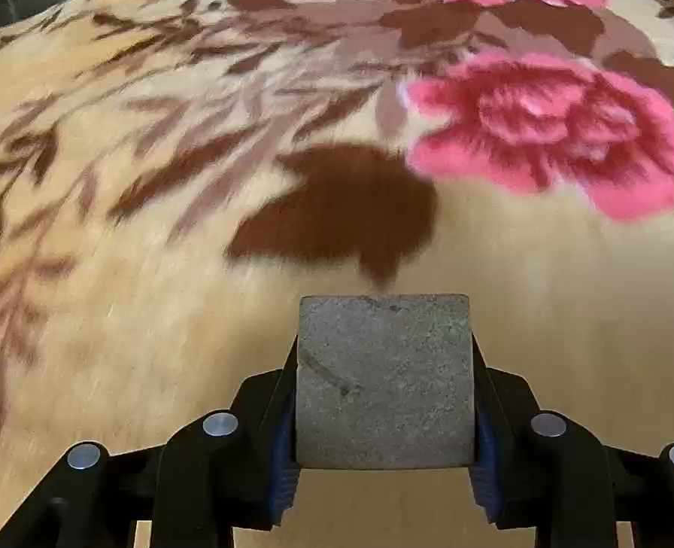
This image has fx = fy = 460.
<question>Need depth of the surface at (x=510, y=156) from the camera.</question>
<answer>About 235 millimetres.</answer>
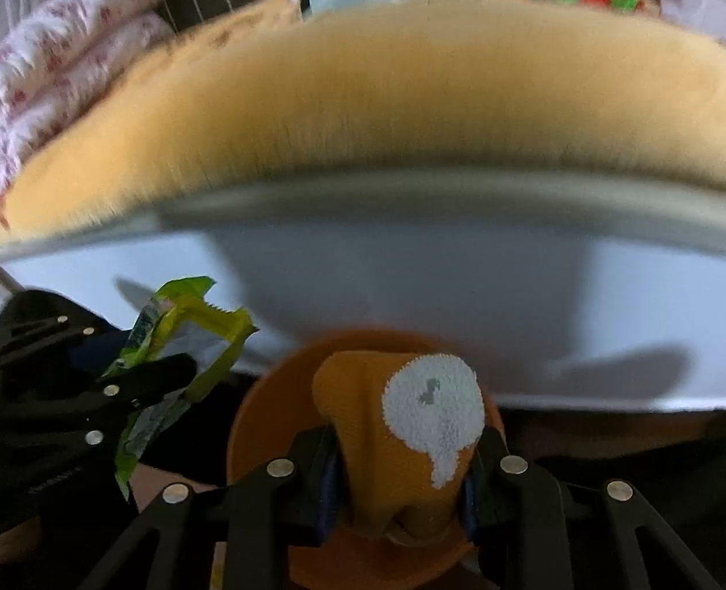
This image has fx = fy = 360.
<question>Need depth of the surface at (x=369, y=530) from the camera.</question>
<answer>About 84 millimetres.</answer>
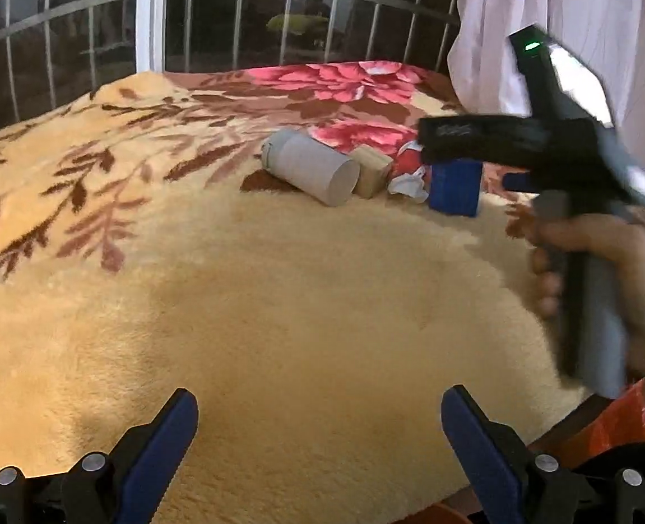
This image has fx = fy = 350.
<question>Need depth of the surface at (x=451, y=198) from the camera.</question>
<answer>About 280 millimetres.</answer>
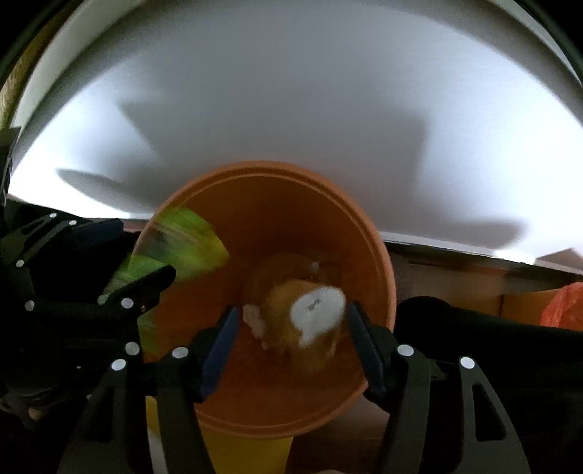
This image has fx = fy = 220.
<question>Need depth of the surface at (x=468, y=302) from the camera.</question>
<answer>About 361 millimetres.</answer>
